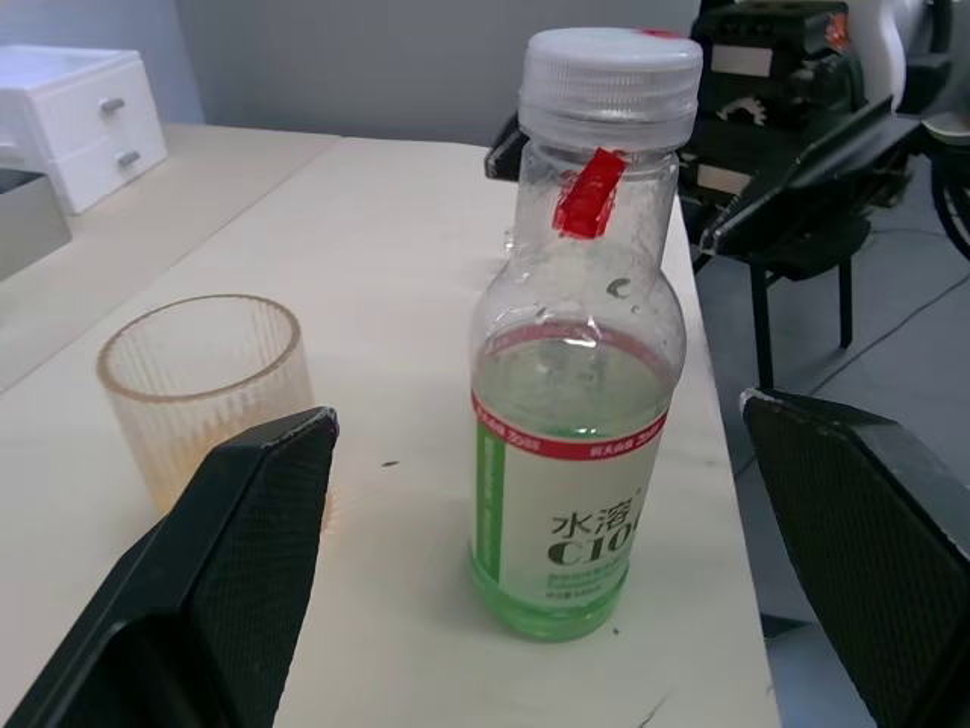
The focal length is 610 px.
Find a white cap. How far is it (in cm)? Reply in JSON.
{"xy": [600, 87], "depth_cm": 12.5}
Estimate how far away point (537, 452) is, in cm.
16.8
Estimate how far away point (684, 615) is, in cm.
23.2
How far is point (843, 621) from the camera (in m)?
0.074
